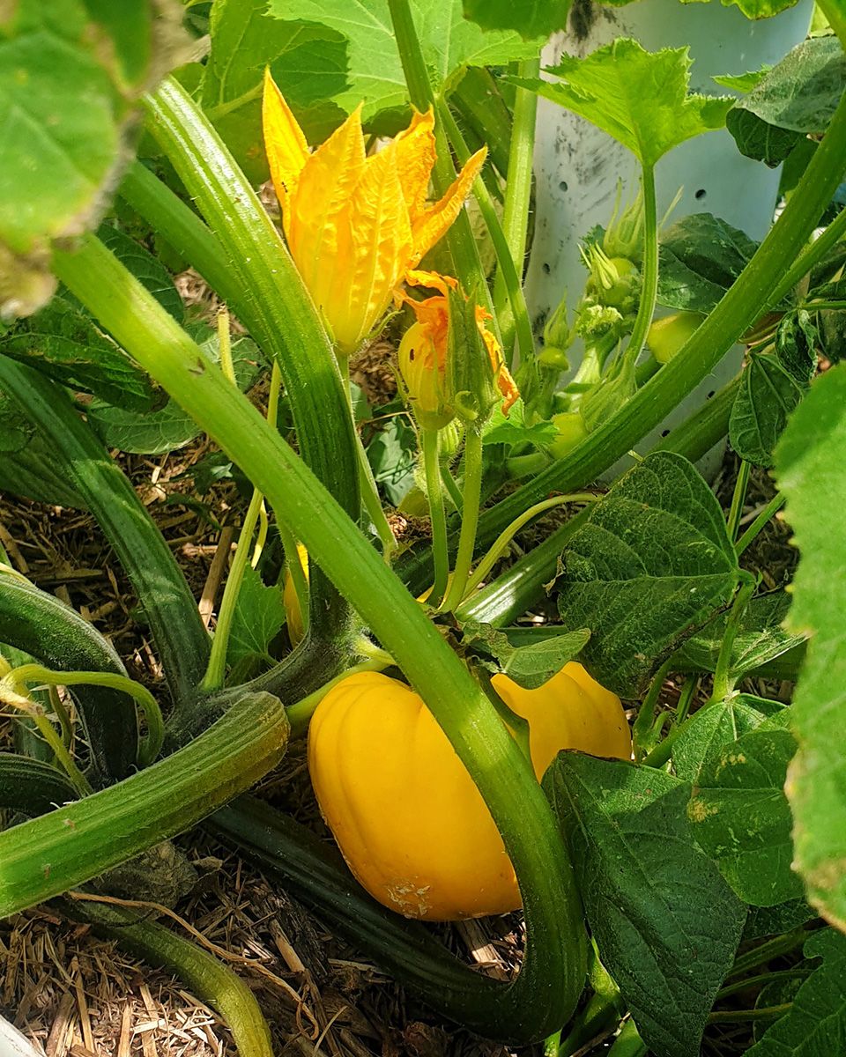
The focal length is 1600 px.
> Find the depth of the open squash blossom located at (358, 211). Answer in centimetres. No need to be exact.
65
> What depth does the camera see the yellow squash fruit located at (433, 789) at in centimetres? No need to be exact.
76
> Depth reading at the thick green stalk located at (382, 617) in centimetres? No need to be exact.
64
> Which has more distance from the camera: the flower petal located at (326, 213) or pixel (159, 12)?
flower petal located at (326, 213)
